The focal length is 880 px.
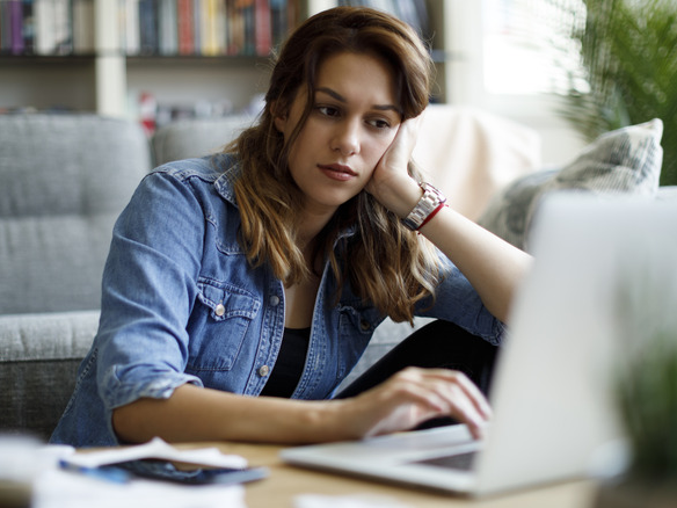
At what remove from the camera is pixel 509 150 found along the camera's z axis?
2.54 m

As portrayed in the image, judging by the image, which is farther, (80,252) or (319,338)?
(80,252)

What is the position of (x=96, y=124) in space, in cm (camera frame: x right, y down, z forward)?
(-64, -34, 229)

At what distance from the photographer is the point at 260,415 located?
0.84m

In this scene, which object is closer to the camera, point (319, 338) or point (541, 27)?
point (319, 338)

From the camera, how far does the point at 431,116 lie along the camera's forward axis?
251 centimetres

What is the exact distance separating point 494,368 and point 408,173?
13.3 inches

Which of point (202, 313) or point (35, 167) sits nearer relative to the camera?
point (202, 313)

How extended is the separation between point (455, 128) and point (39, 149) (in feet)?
3.74

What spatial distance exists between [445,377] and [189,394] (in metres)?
0.27

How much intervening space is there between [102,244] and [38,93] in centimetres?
150

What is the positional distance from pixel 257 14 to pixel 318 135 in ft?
7.57

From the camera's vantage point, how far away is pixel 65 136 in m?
2.24

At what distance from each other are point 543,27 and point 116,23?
5.31 feet

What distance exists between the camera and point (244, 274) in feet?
4.04

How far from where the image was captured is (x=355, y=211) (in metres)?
1.41

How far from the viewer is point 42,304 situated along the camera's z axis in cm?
209

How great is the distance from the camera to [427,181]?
1.43m

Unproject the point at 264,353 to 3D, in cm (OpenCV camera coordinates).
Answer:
(-11, 14, 127)

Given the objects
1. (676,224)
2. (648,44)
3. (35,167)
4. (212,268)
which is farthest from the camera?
(648,44)

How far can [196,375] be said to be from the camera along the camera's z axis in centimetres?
121

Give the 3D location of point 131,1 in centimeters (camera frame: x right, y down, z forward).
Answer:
(-78, -95, 330)

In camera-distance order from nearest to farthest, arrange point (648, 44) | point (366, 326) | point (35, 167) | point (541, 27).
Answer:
point (366, 326) < point (35, 167) < point (648, 44) < point (541, 27)
